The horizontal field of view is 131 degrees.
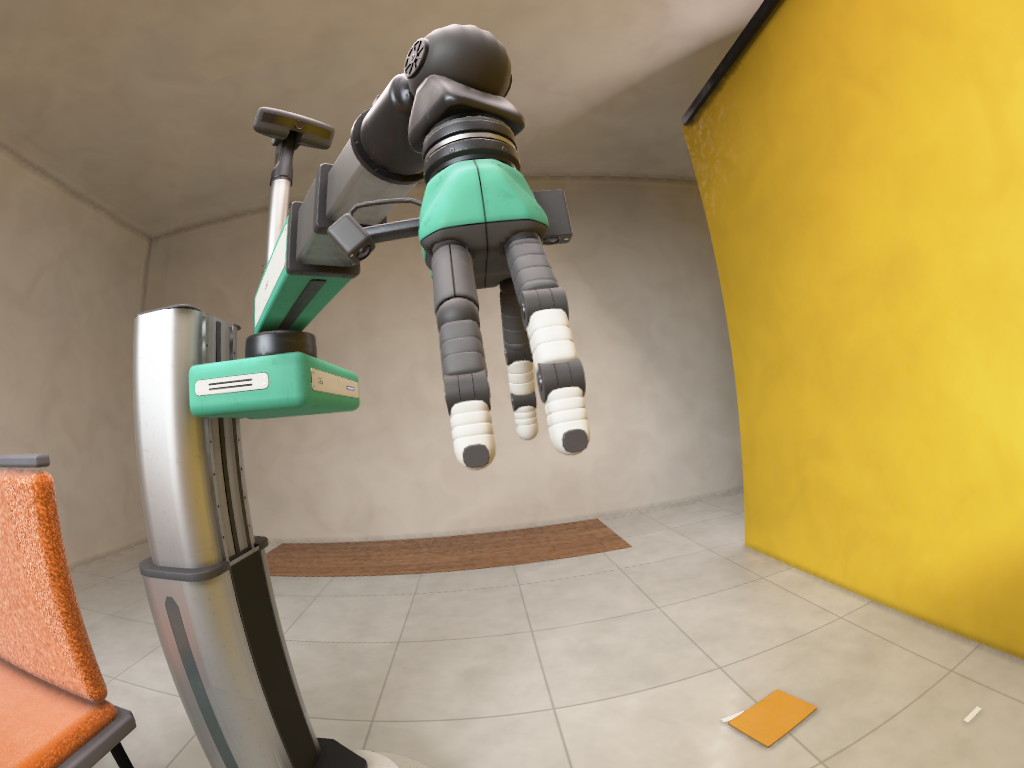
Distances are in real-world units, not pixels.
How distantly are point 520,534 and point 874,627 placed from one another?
2.68 metres

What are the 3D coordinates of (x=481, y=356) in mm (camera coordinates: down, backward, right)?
(-11, -172, -12)

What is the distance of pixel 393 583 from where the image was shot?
2497mm

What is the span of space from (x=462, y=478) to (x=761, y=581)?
97.57 inches

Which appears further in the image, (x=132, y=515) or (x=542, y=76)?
(x=132, y=515)

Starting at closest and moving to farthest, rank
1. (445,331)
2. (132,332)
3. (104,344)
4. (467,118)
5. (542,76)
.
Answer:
1. (445,331)
2. (467,118)
3. (542,76)
4. (104,344)
5. (132,332)

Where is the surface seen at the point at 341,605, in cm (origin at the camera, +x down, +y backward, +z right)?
(122.5, -213.9, -94.3)

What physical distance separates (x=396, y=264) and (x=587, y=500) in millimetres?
2657

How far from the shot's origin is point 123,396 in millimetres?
3166

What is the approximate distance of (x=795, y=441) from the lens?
1.92 m

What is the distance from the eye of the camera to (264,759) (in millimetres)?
570

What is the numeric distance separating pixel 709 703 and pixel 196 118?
4.16 meters

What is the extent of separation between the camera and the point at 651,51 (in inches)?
88.05

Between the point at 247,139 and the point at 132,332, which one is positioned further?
the point at 132,332

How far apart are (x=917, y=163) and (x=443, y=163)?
68.46 inches

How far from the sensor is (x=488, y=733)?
3.513 feet

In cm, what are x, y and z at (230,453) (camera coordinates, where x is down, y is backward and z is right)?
(14.0, -76.9, -56.7)

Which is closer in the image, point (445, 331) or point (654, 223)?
point (445, 331)

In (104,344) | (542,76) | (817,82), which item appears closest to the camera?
(817,82)

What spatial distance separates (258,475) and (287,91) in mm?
3134

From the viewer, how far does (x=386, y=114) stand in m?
0.28

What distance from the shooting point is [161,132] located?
215.6cm

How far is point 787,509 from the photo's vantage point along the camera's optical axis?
6.498 ft
